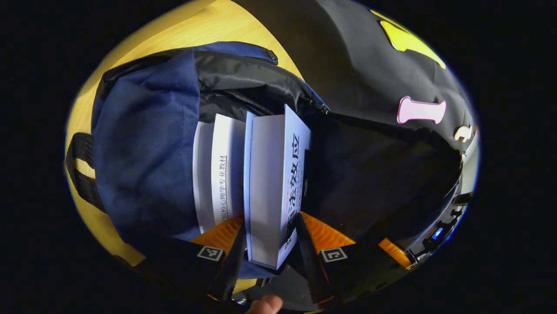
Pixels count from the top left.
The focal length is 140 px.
Guess how far the spot at pixel x=257, y=238 is from the lens. Give it in cm. Digits only. 9.5
Guess how far the spot at pixel x=315, y=84 is from the lens. Give it in cm. Digits only. 41.3
Guess how far the spot at pixel x=368, y=104 is from the lens. Give it in cm. Digits only. 40.5
Guess how far the spot at pixel x=295, y=155 is from the lens. Give it in cm. Digits only. 10.2
Guess how far the spot at pixel x=250, y=242 is from the lens. Give it in cm. Digits only. 9.8
Guess how far the spot at pixel x=274, y=58 is from the lens. Give it in cm. Digits only. 22.0
Work out how far the spot at pixel x=273, y=230 is from the camera's viewpoint. Give it in cm. Digits only. 8.9
